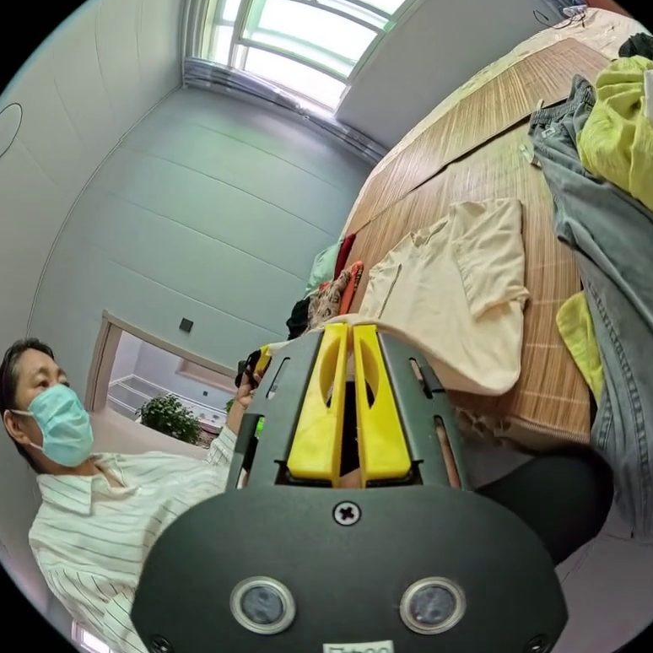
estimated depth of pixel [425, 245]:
64.7cm
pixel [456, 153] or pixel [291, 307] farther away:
pixel [291, 307]
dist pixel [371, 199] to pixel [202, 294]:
157.6cm
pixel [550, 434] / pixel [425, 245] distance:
59.8cm
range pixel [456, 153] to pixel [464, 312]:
69.6cm
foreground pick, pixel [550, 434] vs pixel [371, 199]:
pixel [550, 434]
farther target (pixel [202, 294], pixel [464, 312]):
pixel [202, 294]
